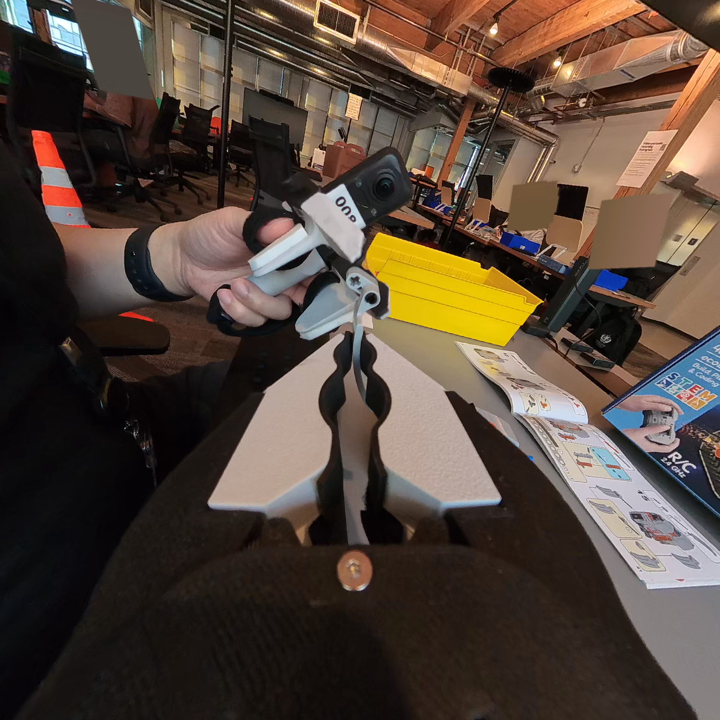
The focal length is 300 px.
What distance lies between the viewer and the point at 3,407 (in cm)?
13.2

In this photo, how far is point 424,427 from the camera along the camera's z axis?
0.271ft

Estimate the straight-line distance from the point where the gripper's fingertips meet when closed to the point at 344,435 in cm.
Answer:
14.3

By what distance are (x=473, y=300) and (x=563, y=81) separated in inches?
227.10

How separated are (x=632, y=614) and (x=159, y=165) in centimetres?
396.5

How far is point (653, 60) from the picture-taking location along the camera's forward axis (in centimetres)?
310.8

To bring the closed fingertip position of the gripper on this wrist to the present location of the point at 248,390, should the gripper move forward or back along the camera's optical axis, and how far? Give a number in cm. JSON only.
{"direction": "forward", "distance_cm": 10.0}

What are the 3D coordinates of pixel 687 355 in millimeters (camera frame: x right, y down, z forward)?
(391, -5, 360)

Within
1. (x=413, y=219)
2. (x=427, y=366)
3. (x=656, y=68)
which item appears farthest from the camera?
(x=656, y=68)

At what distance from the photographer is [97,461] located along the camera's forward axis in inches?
6.86

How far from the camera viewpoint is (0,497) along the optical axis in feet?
0.414

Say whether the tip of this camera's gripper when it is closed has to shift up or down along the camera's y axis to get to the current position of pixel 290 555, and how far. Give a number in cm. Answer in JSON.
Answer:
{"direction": "down", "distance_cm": 4.7}

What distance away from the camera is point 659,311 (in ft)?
16.354

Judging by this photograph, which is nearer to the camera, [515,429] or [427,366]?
[515,429]

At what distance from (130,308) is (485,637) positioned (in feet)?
1.075

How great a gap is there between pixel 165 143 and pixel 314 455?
12.987 feet

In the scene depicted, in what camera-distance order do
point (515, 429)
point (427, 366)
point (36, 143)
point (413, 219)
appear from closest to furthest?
point (515, 429)
point (427, 366)
point (36, 143)
point (413, 219)

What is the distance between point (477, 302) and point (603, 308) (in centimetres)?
246.4

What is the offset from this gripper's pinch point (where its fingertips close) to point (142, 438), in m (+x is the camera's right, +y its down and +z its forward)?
(-0.153, 0.069, 0.062)

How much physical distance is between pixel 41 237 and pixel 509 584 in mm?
258

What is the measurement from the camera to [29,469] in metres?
0.139

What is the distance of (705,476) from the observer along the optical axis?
0.308m

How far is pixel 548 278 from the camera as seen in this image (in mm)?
2268

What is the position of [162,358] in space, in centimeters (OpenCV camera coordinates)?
(-83.4, -0.6, 127.9)

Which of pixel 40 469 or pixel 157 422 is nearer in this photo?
pixel 40 469

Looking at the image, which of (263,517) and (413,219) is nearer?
(263,517)

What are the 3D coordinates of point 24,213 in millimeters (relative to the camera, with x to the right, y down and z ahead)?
(-181, -79, 163)
